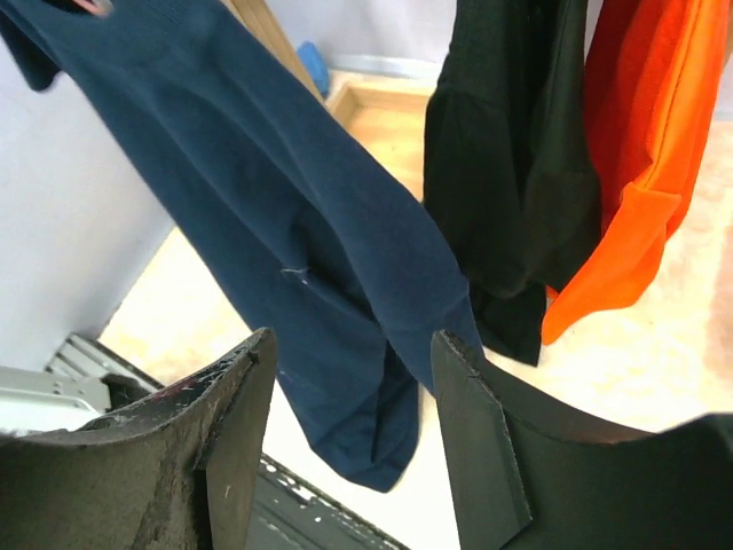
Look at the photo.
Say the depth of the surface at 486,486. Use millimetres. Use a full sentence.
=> The surface at 486,486 is at a depth of 89 mm.
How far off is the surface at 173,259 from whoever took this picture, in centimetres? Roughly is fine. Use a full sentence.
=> Seen from the camera, the surface at 173,259 lies at a depth of 85 cm.
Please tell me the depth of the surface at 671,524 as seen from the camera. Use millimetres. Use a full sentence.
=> Relative to the camera, the surface at 671,524 sits at a depth of 43 mm.
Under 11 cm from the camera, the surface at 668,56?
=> No
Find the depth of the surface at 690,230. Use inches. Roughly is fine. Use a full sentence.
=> The depth of the surface at 690,230 is 23 in.
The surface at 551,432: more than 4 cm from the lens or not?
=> Yes
